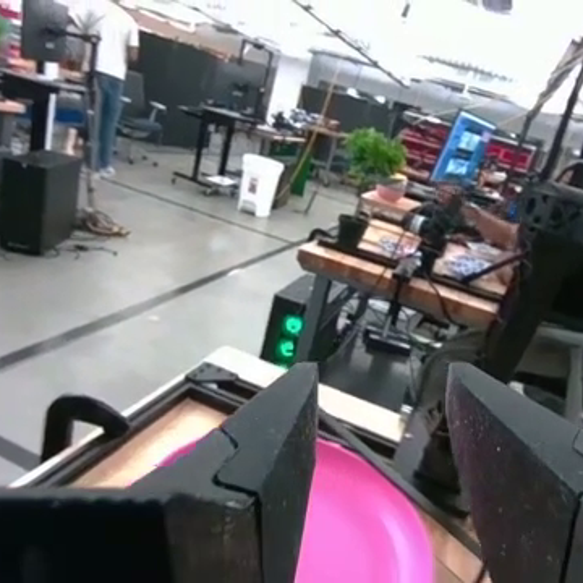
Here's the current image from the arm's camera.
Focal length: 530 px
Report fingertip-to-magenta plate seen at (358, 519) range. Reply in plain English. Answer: Distance from the fingertips to the magenta plate seen at (358, 519): 0.326 m.
